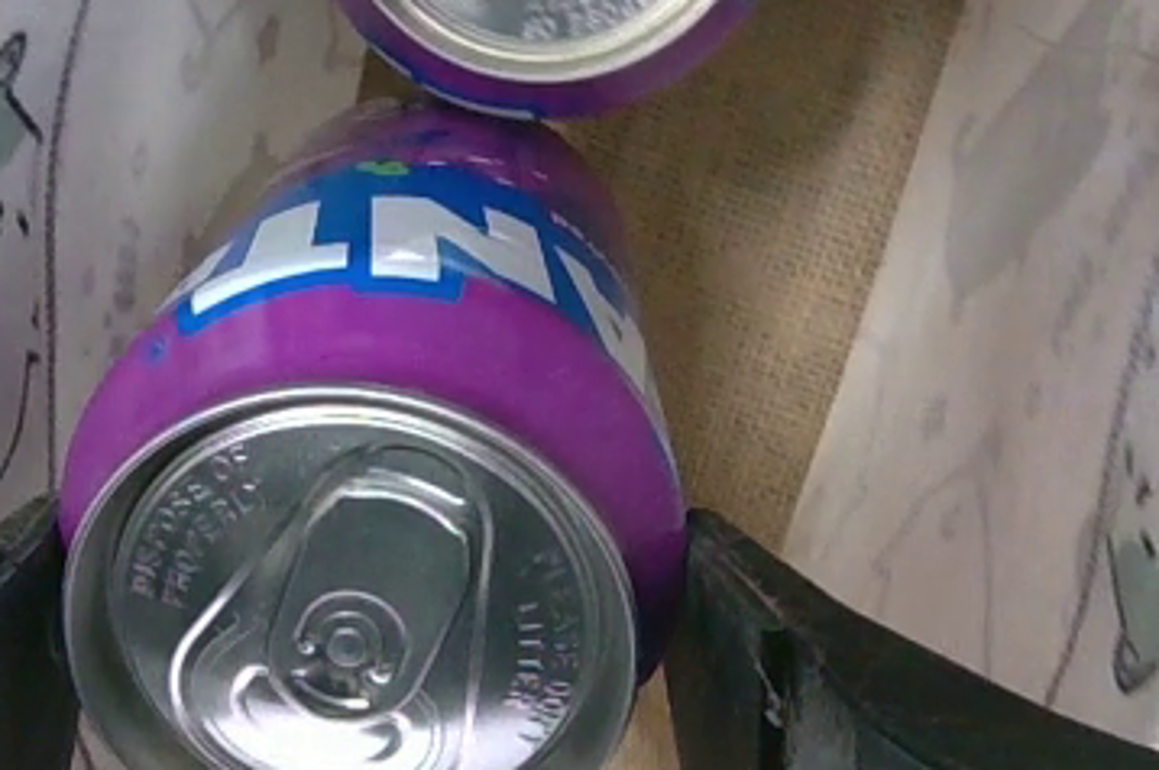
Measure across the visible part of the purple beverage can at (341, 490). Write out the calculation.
Physical size ≈ 6.0 cm
Opposite edges: (63, 490), (678, 490)
Apparent size = 678 - 63 = 615 px
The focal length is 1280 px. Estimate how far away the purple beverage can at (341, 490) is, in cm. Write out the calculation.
Depth = focal length · physical size / apparent size = 1280 · 6.0 / 615 = 12.5 cm
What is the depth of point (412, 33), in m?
0.161
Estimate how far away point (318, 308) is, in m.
0.117
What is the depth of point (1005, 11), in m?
0.232
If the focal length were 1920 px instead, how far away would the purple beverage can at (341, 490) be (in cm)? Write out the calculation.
Depth = focal length · physical size / apparent size = 1920 · 6.0 / 615 = 18.7 cm
